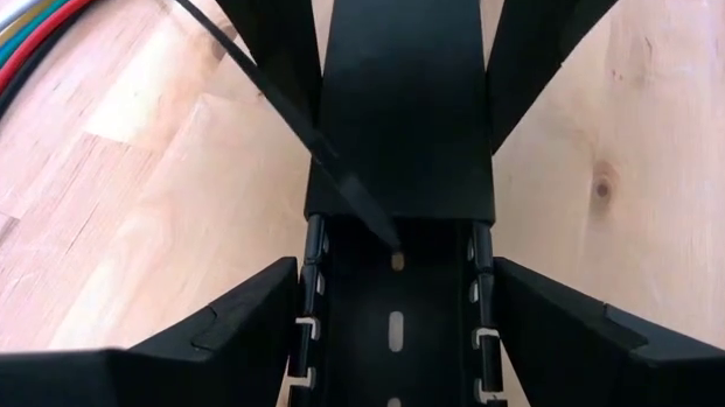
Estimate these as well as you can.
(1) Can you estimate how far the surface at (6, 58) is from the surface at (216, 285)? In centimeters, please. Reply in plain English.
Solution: The surface at (216, 285) and the surface at (6, 58) are 16.7 centimeters apart.
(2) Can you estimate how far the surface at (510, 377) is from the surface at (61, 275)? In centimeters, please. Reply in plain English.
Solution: The surface at (61, 275) and the surface at (510, 377) are 17.1 centimeters apart.
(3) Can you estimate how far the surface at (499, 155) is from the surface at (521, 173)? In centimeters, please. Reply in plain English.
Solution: The surface at (521, 173) and the surface at (499, 155) are 1.1 centimeters apart.
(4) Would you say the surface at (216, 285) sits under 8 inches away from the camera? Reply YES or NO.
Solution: YES.
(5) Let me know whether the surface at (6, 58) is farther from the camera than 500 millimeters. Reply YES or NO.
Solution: NO.
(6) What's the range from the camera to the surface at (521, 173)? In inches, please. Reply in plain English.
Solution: The z-distance from the camera to the surface at (521, 173) is 6.0 inches.
